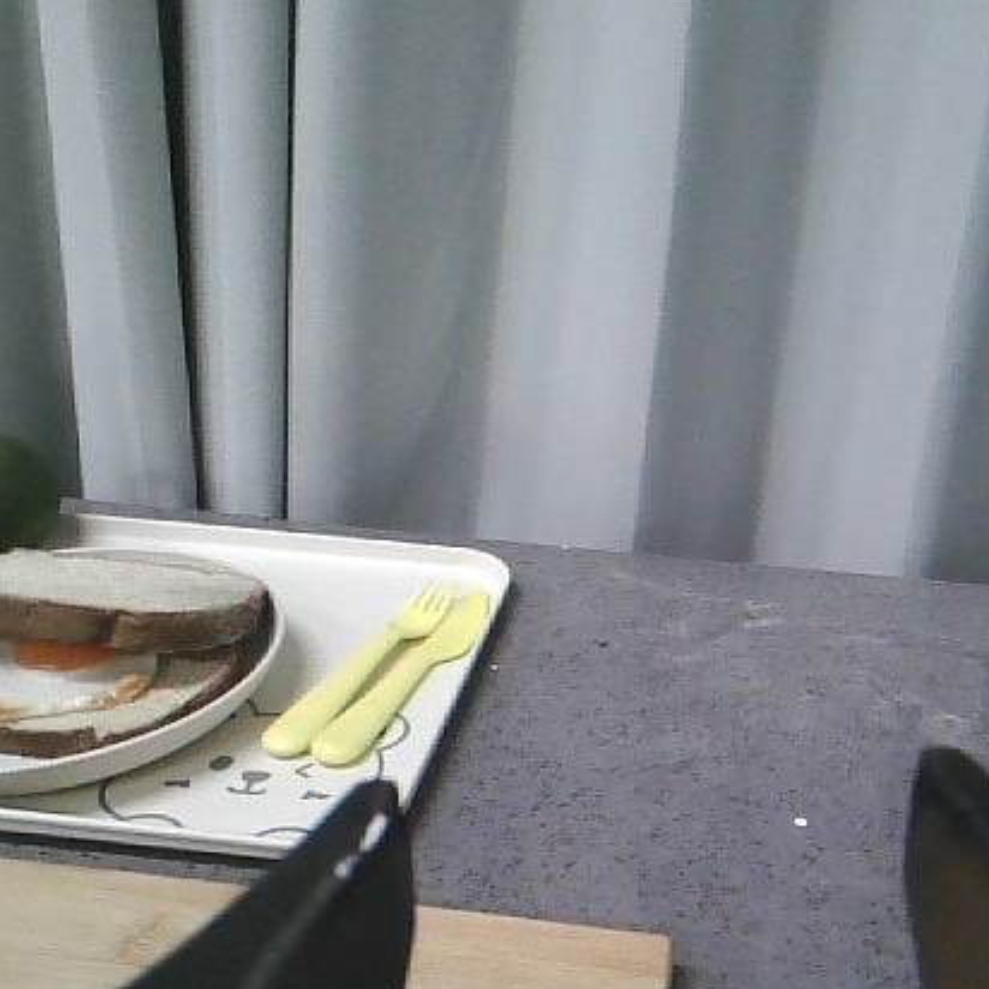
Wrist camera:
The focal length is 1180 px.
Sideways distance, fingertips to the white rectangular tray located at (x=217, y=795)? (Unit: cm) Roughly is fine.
18 centimetres left

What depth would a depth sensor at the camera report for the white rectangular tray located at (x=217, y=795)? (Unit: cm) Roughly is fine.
~48 centimetres

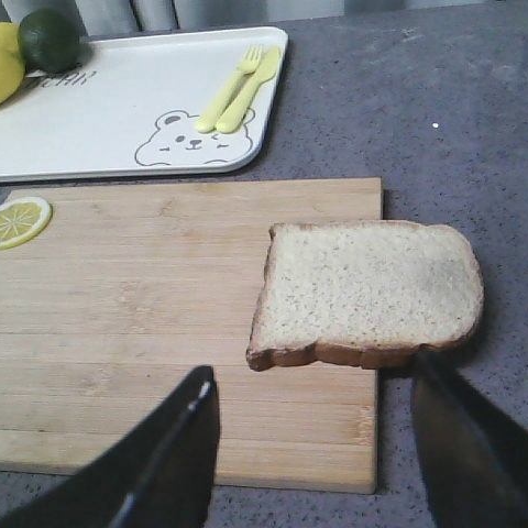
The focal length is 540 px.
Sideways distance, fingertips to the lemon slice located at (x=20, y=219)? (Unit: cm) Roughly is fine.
24 centimetres left

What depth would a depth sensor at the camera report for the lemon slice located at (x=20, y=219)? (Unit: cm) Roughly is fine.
~45 centimetres

